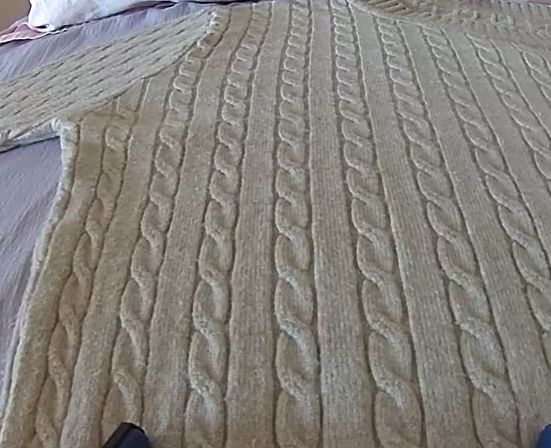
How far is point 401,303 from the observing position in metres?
0.131

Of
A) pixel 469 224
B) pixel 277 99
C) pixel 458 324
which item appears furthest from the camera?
pixel 277 99

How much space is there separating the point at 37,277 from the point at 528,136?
21.2cm

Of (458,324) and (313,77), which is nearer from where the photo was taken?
(458,324)

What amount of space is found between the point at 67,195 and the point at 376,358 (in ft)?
0.471

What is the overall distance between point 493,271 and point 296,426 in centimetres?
7.9

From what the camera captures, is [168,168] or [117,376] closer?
[117,376]

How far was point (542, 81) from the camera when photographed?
222mm

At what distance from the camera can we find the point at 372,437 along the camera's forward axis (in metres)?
0.104

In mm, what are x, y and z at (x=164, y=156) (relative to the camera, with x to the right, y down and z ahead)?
(-49, -30, 199)

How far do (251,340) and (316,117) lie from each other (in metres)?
0.115

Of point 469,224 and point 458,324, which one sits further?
point 469,224

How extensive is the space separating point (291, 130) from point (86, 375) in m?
0.130

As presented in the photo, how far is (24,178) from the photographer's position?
0.728ft

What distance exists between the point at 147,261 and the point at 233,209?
0.036 m

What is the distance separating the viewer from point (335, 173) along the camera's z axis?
177 mm

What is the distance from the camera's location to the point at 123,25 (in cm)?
36.5

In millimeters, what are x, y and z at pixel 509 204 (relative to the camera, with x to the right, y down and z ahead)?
(85, -10, 155)

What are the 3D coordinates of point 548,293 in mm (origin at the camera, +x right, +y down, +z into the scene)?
(85, 20, 126)

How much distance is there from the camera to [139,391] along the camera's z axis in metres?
0.123

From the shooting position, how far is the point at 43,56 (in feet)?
1.179

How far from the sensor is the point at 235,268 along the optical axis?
149mm

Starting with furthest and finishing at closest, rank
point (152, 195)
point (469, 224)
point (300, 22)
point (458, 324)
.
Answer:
1. point (300, 22)
2. point (152, 195)
3. point (469, 224)
4. point (458, 324)
